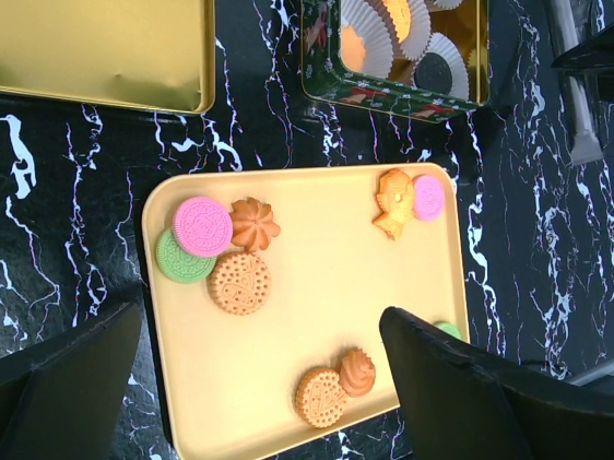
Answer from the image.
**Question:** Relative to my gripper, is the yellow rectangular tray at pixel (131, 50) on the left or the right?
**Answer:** left

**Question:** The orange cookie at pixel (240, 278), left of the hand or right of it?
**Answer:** left

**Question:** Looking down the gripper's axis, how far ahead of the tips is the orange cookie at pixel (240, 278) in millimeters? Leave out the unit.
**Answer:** 115

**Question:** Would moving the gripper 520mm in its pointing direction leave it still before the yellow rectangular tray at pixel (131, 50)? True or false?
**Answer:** false

